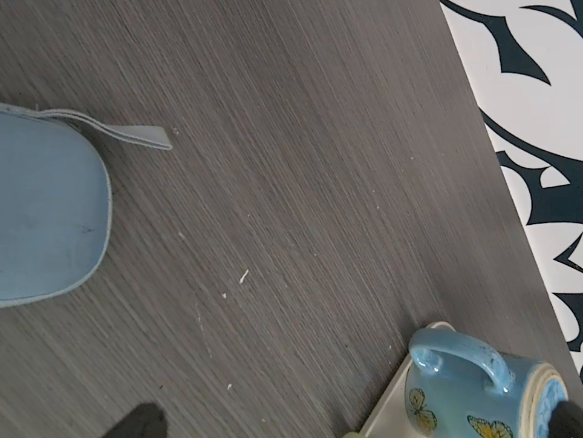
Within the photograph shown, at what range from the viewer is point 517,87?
1.561 ft

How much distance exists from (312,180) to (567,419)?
27.0 centimetres

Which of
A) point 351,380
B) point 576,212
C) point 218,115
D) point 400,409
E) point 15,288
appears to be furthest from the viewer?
point 576,212

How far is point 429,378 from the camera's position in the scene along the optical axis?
0.356 metres

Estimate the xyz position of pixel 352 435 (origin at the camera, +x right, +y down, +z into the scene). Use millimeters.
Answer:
(48, 149, 305)

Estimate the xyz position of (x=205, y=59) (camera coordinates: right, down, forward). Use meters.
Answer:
(-0.057, -0.106, 0.291)

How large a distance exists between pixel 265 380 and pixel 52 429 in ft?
0.408

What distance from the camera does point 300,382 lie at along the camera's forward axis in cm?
31.8

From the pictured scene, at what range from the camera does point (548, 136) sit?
1.580 ft

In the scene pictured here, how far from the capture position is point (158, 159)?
27.0 centimetres

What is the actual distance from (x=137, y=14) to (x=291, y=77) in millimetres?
116

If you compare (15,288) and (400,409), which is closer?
(15,288)

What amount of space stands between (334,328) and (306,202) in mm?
101

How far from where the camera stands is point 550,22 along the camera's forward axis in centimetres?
41.4

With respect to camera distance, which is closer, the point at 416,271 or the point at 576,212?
the point at 416,271

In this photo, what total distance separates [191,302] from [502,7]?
0.454 meters

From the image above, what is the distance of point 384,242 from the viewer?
1.237ft

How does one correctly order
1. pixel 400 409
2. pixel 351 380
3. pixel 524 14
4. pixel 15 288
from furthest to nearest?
pixel 524 14
pixel 400 409
pixel 351 380
pixel 15 288

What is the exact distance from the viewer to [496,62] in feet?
1.568

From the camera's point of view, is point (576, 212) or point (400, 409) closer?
point (400, 409)

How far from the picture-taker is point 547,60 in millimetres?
437

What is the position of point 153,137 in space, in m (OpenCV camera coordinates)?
(-0.078, -0.046, 0.250)

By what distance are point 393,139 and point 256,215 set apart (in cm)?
17.1
